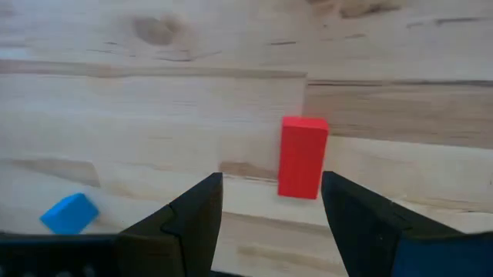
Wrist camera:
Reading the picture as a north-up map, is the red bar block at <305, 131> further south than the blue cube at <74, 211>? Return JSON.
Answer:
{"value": "no"}
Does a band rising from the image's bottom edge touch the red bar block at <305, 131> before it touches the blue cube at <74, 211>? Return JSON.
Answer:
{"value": "no"}
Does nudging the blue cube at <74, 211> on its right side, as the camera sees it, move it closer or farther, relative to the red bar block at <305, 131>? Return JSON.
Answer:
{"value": "farther"}
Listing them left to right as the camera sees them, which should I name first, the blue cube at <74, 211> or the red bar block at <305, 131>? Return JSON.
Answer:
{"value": "the blue cube"}
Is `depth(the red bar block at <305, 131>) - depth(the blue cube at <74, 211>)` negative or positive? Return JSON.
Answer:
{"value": "negative"}
